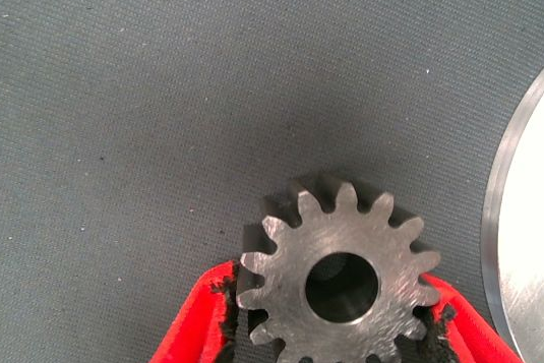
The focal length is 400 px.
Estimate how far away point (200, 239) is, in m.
0.10
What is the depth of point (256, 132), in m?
0.10
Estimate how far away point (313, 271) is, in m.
0.10
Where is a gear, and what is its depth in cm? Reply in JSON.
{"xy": [338, 288], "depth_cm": 9.2}
